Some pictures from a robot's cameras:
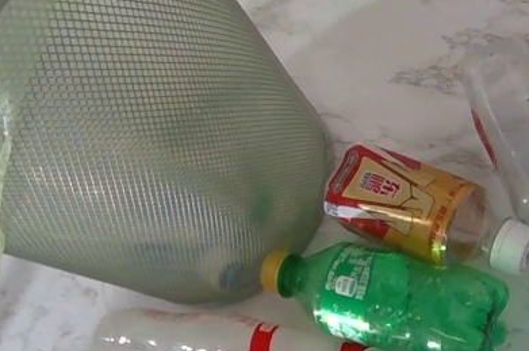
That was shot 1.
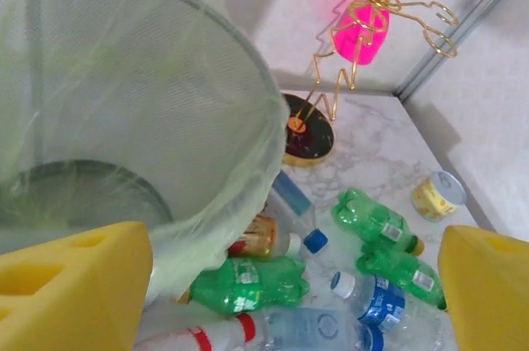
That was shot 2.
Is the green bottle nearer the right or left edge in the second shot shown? right
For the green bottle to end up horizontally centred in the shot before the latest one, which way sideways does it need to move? left
